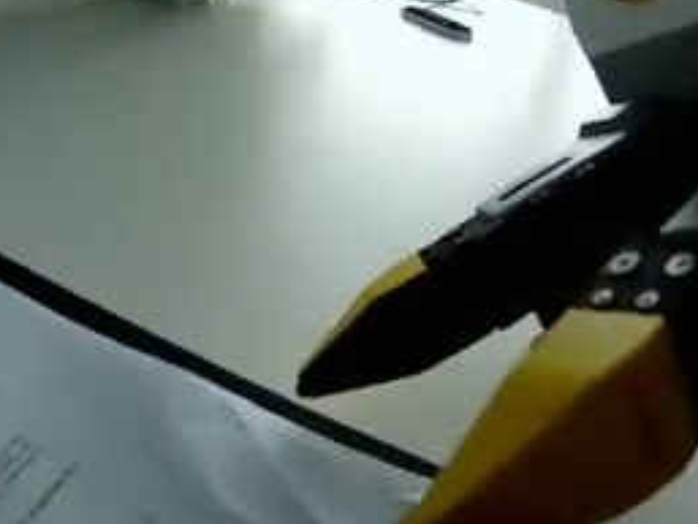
(1) how far the spot at (626,473) from the spot at (438,452)
Use centimetres.
Solution: 10.5 centimeters.
(2) Would you say the spot at (634,31) is behind the spot at (93,289), depth-wise, from the camera's view? (Y/N)
Solution: N.
(3) How far from the camera would you say the spot at (544,50) is? Use centimetres.
Solution: 82.1 centimeters.
(4) Estimate the real-world distance between the spot at (634,31) and the spot at (1,131). Use centimetres.
Solution: 31.8 centimeters.
(5) Estimate the camera's range to the spot at (438,452). Use centimetres.
Solution: 17.0 centimeters.
(6) Range to the spot at (120,158)? Use centimetres.
Solution: 27.9 centimeters.
(7) Estimate depth: the spot at (1,131). Use centimetres.
Solution: 28.4 centimeters.
(8) Tell me the distance between the camera and the spot at (626,473). Use centimetres.
Solution: 7.0 centimeters.
